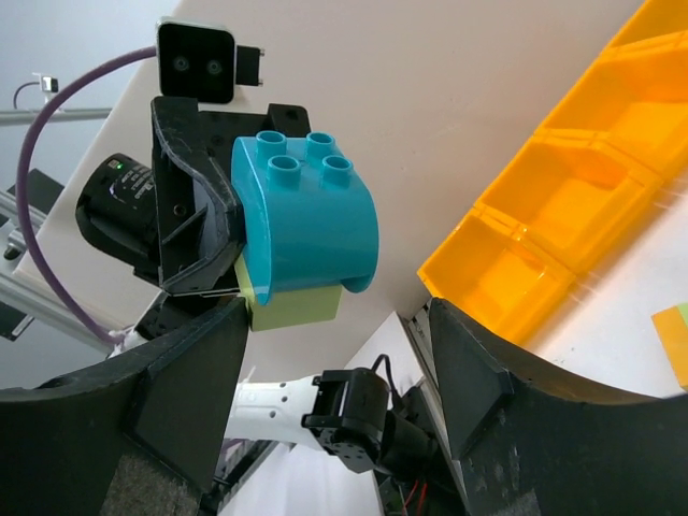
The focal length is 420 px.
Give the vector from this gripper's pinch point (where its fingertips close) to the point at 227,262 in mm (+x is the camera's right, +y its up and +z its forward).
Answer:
(-42, 16, 11)

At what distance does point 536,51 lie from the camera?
0.635 m

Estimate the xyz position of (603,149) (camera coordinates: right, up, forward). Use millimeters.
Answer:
(252, 106, 421)

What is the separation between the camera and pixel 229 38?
0.782 feet

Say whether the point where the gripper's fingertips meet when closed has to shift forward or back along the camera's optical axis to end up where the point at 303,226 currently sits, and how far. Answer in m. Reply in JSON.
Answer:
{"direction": "back", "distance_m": 0.038}

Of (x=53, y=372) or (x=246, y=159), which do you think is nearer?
(x=246, y=159)

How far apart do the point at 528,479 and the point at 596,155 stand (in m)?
0.461

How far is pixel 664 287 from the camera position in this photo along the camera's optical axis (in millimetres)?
365

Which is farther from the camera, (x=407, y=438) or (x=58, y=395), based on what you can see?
(x=407, y=438)

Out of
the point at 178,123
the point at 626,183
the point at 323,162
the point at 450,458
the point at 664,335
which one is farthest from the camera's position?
the point at 450,458

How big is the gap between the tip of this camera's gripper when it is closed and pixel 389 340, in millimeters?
571

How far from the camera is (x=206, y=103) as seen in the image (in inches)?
9.92

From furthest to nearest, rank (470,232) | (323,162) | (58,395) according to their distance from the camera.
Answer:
(470,232) > (323,162) > (58,395)

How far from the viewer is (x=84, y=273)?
26.51 inches

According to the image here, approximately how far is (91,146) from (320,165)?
628mm

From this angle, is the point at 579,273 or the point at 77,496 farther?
the point at 579,273

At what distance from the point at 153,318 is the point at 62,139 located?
5.383 ft

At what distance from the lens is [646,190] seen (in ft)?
1.331

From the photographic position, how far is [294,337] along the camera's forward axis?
2.464 feet

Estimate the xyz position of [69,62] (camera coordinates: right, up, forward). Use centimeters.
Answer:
(-104.1, 70.4, 152.7)

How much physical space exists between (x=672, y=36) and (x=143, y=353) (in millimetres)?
561

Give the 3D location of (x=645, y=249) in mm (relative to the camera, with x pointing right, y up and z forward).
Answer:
(283, 5, 404)

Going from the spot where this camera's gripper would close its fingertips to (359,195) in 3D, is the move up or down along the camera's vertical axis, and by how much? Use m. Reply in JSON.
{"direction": "up", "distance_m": 0.036}

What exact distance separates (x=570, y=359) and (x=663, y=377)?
0.086 metres

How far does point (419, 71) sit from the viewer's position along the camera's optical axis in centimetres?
63.0

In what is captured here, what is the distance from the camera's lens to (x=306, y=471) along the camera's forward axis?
681 millimetres

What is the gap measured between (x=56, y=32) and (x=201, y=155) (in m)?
1.811
